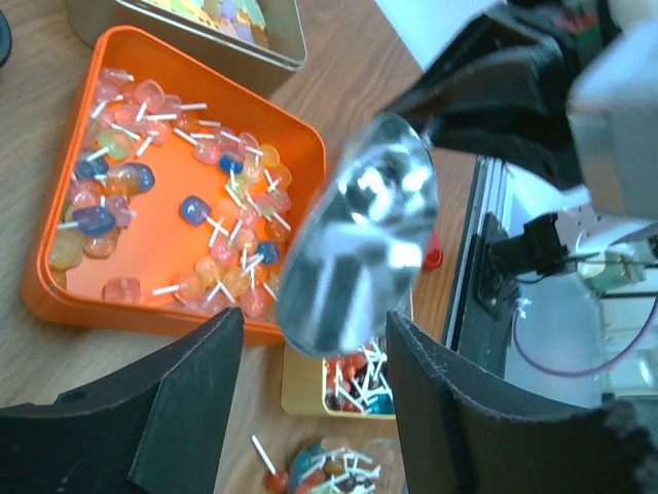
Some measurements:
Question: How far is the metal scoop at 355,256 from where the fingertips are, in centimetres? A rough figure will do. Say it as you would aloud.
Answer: three centimetres

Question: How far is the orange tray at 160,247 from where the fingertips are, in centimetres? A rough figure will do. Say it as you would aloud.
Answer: eighteen centimetres

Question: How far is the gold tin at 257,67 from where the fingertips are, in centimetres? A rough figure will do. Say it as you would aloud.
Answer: twenty-nine centimetres

